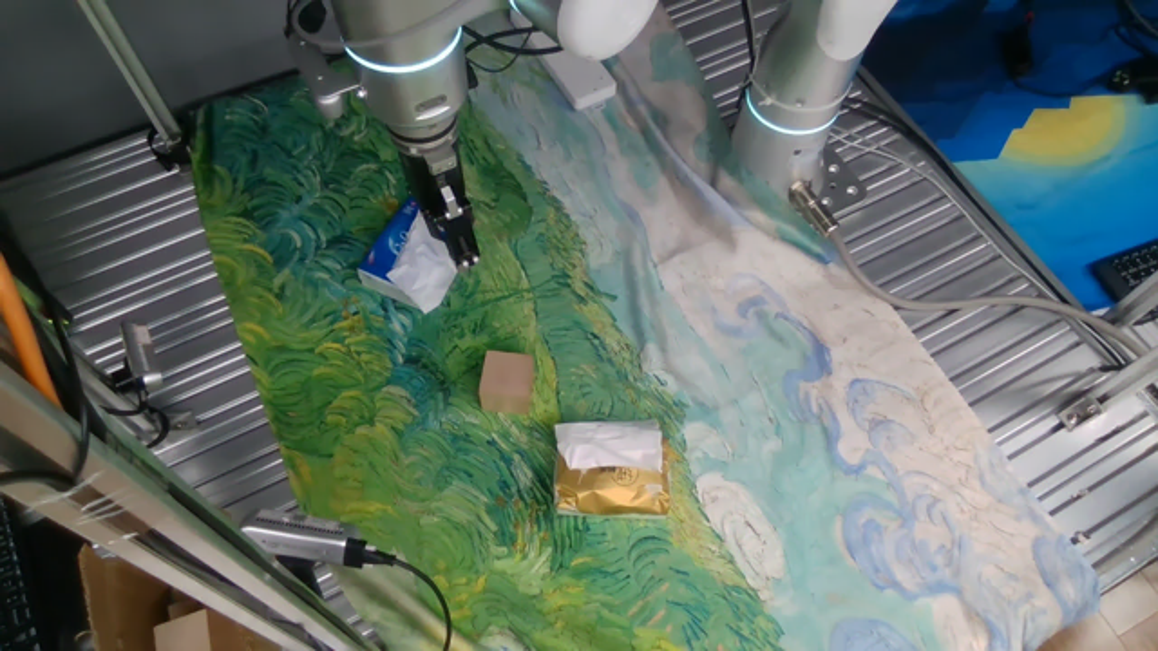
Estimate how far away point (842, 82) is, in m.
1.013
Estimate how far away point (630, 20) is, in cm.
64.7
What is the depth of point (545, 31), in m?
0.652
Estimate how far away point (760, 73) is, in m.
1.047
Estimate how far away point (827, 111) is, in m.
1.053
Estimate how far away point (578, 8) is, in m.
0.611
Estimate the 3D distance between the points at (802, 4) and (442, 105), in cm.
44.4
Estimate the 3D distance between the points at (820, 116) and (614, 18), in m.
0.511
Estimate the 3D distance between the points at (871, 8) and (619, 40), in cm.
39.8
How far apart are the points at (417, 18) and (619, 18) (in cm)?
15.6
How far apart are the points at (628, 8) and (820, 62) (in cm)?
42.3
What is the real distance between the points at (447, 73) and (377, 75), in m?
0.059
